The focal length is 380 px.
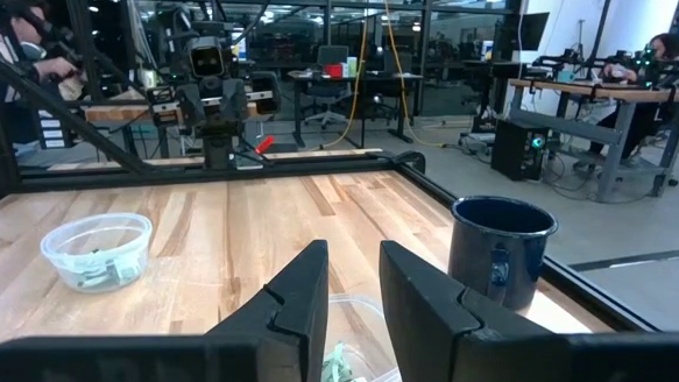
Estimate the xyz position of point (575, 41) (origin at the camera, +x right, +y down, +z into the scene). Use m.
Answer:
(2.385, -1.509, 3.906)

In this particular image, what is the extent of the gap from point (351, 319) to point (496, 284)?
0.141 meters

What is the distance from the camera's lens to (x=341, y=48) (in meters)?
3.590

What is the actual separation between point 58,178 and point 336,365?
2.108ft

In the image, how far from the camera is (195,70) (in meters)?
0.535

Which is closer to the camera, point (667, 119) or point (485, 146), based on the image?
point (667, 119)

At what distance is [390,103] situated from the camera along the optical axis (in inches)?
159.14

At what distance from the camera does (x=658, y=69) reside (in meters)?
2.724

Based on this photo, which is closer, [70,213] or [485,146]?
[70,213]

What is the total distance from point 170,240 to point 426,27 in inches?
170.86

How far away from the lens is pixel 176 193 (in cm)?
65.7

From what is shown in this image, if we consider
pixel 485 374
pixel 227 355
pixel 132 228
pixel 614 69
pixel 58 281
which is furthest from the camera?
pixel 614 69

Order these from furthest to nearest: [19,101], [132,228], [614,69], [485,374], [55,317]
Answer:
1. [614,69]
2. [19,101]
3. [132,228]
4. [55,317]
5. [485,374]

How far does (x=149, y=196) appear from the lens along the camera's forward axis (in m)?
0.643

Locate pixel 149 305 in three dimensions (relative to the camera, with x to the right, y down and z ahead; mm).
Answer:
(-190, 115, 370)

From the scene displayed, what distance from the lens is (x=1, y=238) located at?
19.36 inches

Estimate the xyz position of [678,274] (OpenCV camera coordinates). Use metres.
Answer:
(1.762, 0.434, 2.012)

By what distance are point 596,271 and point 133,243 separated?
7.477 feet

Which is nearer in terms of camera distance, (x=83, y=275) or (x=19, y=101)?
(x=83, y=275)

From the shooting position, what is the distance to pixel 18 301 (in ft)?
1.210

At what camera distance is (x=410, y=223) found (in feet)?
1.881

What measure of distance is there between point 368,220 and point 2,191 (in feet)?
2.039

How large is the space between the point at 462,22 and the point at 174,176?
4387 millimetres
